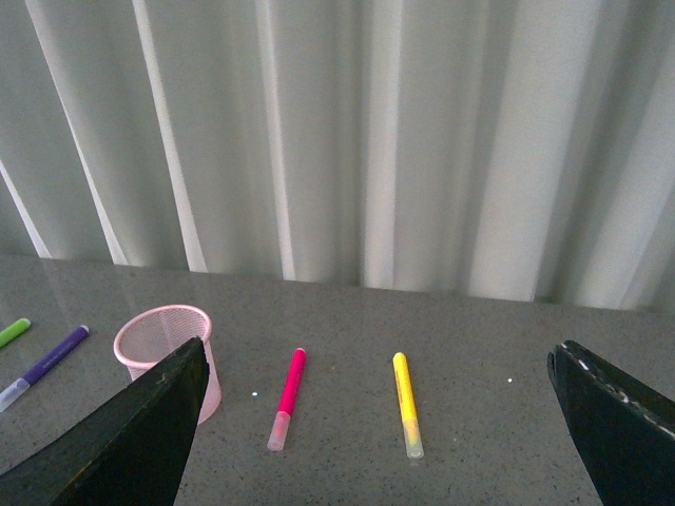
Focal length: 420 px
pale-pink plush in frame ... no
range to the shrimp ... shrimp not visible
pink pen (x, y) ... <287, 399>
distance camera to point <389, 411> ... 45 cm
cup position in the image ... <164, 339>
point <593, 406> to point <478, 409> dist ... 40 cm
